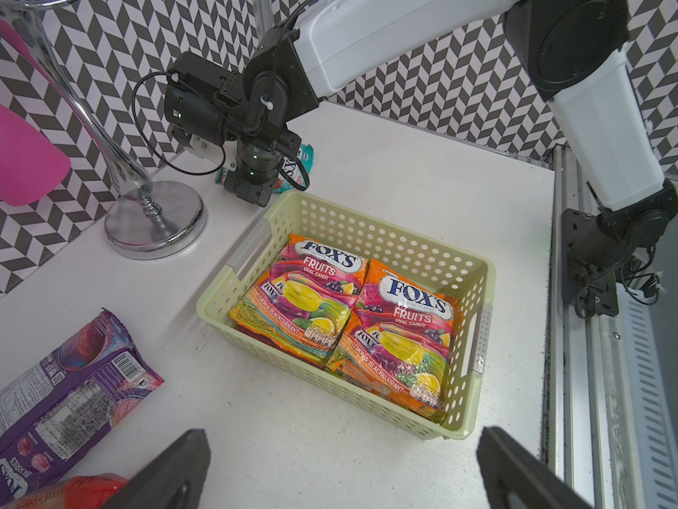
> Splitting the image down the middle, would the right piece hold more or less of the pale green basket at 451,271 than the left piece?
more
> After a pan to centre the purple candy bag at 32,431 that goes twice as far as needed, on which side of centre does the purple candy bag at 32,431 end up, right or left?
right
